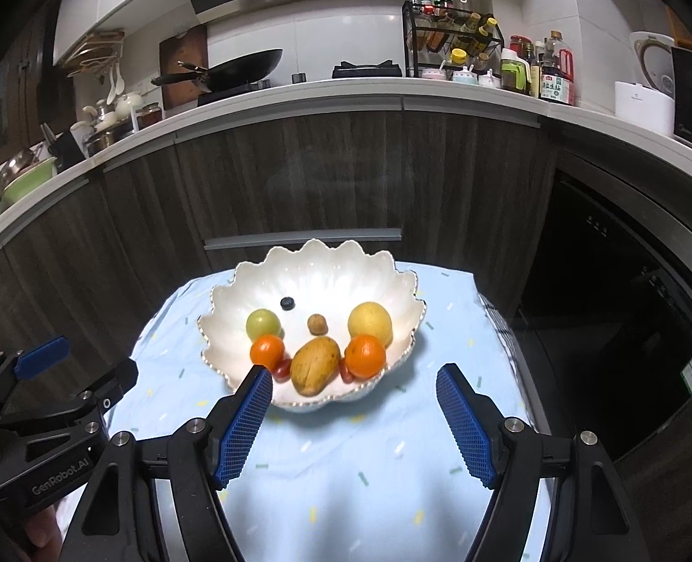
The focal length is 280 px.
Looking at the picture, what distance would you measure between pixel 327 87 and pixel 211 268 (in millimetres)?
635

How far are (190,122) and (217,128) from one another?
77mm

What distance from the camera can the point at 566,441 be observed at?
0.059 metres

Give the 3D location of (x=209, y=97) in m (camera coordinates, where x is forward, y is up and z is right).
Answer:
(0.698, 0.598, -0.446)

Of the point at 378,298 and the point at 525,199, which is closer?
the point at 378,298

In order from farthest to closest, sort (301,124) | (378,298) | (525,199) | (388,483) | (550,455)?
(525,199) → (301,124) → (378,298) → (388,483) → (550,455)

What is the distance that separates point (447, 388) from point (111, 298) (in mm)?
1080

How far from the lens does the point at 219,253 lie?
31.56 inches

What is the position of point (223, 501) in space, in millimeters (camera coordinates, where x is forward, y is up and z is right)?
(198, -217, -125)

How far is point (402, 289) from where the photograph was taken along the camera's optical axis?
0.372 metres

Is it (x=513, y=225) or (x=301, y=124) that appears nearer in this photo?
(x=301, y=124)

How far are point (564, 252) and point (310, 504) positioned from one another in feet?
2.346

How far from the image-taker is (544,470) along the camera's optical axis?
5.5 centimetres

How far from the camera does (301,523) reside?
0.185 metres

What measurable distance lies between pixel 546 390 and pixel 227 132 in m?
1.073

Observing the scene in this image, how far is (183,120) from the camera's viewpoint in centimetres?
53.8

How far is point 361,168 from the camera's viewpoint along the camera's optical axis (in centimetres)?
63.3

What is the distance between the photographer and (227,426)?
7.3cm

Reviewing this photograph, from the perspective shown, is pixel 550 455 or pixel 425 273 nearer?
pixel 550 455

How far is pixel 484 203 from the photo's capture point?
0.653m

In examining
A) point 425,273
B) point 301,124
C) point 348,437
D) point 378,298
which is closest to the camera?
point 348,437

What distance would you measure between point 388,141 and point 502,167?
29.1cm

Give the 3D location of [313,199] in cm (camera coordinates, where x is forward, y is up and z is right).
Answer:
(68.9, 20.4, -8.2)
